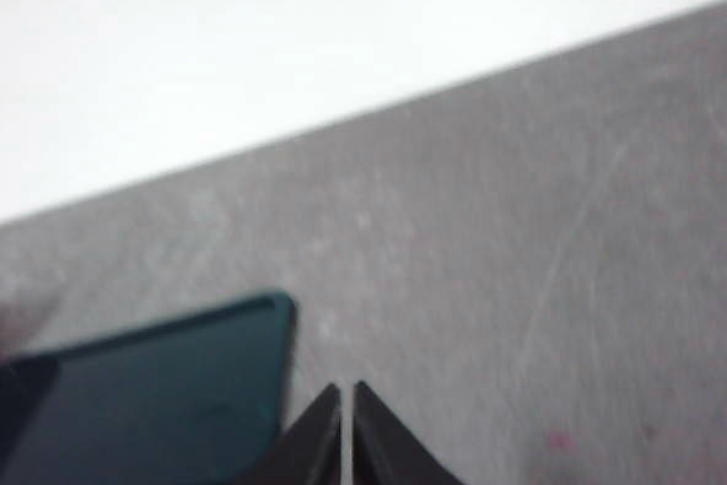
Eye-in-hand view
Input: how to center the jaws on the black tray seen at x=124, y=418? left or right, up or down, how much
Tell me briefly.
Output: Adjust 14.0 cm to the left and 14.6 cm down.
Input: What's the depth of the black tray seen at x=124, y=418 in this frame? Tell me briefly.
Output: 35.5 cm from the camera.
